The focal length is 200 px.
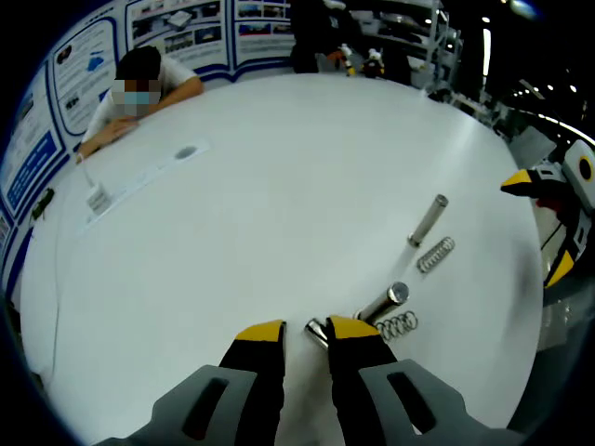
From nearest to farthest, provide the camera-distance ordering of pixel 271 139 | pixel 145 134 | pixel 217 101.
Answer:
pixel 271 139, pixel 145 134, pixel 217 101

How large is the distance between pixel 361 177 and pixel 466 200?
17.6cm

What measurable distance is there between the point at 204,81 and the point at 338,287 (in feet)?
6.98

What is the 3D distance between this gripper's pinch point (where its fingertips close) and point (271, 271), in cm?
5.1

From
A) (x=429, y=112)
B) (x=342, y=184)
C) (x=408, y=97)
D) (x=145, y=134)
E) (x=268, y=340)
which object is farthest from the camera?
(x=408, y=97)

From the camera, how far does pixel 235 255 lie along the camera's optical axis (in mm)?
159

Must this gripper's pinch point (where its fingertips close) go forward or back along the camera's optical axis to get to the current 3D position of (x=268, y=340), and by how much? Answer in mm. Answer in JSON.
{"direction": "back", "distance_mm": 28}

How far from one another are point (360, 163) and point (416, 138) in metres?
0.21

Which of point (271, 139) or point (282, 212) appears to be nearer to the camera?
point (282, 212)

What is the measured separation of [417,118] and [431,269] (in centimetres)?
51.9

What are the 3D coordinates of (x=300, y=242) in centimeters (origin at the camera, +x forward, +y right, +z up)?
(16.9, -0.1, -1.3)

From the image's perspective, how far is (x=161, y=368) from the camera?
9.2 cm

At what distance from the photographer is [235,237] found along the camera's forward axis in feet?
0.56

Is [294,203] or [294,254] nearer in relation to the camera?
[294,254]

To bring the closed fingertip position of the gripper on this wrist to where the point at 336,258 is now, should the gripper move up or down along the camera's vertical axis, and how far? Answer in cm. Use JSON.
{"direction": "up", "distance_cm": 3.3}

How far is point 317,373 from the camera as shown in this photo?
104 mm

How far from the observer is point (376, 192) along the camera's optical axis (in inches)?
8.36

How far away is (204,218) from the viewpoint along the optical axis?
18.3cm

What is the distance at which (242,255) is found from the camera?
159 mm

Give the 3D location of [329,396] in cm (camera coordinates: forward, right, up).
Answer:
(9.3, 1.8, -11.0)

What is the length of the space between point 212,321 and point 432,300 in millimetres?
178

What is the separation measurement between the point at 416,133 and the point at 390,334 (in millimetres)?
425

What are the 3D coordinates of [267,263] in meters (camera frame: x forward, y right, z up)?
(0.155, -0.028, -0.028)

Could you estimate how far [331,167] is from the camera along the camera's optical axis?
0.24m

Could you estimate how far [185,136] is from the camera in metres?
0.32

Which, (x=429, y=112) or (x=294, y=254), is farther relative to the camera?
(x=429, y=112)

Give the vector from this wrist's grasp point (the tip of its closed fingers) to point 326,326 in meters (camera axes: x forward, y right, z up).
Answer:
(-0.001, 0.013, -0.005)
